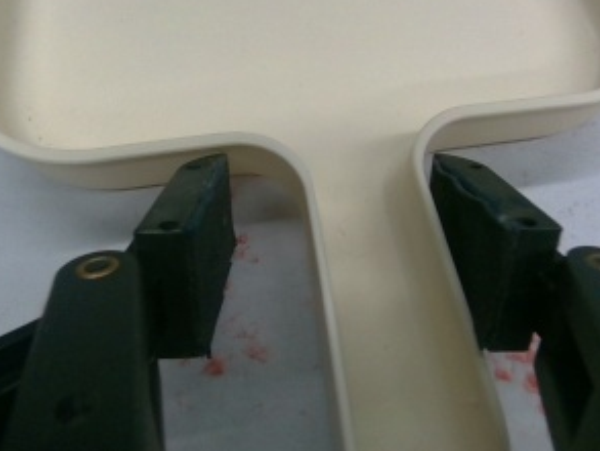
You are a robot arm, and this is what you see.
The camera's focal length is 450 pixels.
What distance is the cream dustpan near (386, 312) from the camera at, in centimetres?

The depth is 10.1 cm.

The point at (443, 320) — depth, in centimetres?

9.8 cm from the camera.

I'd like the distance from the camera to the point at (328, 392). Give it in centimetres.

I'd say 9.3 cm.

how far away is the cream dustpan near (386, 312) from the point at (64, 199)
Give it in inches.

approx 3.3 in

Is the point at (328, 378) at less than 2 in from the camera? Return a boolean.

false

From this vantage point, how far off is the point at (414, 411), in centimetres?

Estimated at 9.3 cm.

